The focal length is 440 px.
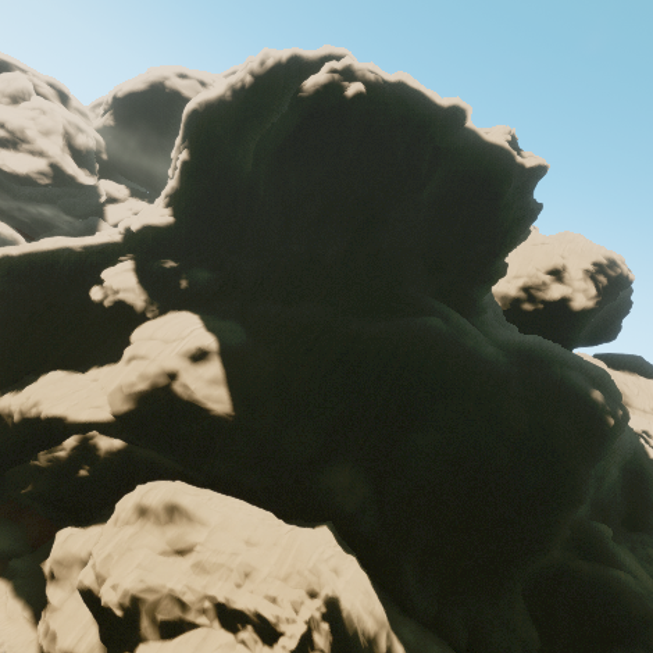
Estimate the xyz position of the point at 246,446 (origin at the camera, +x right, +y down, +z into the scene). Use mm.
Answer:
(-5407, 8191, 30632)

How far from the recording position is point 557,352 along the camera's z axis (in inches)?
1499

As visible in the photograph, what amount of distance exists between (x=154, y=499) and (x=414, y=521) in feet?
56.9

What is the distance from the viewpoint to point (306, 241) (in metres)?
40.8

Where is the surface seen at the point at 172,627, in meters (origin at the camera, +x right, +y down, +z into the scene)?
(-6.50, 12.79, 19.19)

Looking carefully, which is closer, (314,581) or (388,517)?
(314,581)

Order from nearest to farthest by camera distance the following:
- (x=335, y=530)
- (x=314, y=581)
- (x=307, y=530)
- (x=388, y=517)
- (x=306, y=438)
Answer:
(x=314, y=581) < (x=307, y=530) < (x=335, y=530) < (x=388, y=517) < (x=306, y=438)

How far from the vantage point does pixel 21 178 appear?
254 feet

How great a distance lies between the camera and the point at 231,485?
30627 millimetres

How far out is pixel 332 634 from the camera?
20.1 meters

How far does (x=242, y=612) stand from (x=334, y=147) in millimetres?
31429

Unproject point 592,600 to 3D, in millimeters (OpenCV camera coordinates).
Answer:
(19896, 20430, 32660)

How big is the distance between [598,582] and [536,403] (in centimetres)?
1450

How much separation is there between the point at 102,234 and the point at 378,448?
32.0 m

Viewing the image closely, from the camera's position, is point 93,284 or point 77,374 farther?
point 93,284

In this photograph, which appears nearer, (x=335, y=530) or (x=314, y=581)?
(x=314, y=581)

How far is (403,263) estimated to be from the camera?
3972 cm

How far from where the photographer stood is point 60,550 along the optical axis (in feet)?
82.3

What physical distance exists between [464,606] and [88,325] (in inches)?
1361

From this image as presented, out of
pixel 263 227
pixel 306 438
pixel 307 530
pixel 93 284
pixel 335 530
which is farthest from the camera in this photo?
pixel 263 227

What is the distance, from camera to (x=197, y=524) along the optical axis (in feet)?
72.2

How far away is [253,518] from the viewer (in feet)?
78.8

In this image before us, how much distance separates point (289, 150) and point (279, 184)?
10.6 ft
